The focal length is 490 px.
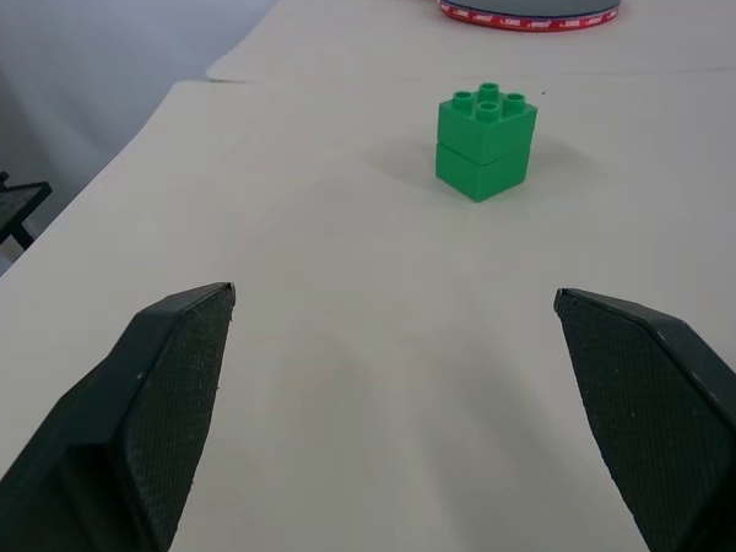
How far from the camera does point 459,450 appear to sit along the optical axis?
12.4cm

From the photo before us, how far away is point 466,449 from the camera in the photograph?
12.4 centimetres

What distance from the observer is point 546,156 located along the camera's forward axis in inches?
9.27

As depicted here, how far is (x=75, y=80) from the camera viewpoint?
0.813 meters

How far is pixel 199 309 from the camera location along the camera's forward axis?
8.2 centimetres

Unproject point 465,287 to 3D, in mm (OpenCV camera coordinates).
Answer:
(34, 4, 170)

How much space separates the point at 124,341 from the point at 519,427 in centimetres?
9.8

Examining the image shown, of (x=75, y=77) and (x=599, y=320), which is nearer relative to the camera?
(x=599, y=320)

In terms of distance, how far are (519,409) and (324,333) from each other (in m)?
0.063

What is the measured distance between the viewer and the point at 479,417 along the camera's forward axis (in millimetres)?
130

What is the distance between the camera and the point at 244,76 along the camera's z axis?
36.8 cm

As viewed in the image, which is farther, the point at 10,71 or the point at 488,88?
the point at 10,71

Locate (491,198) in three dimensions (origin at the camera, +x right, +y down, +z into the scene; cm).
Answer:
(5.4, -3.4, 21.2)

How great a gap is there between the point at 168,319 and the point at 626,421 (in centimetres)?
7.4

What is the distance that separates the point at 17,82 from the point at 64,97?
0.071m

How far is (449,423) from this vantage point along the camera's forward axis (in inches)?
5.11

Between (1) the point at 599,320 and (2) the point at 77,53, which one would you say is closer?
(1) the point at 599,320
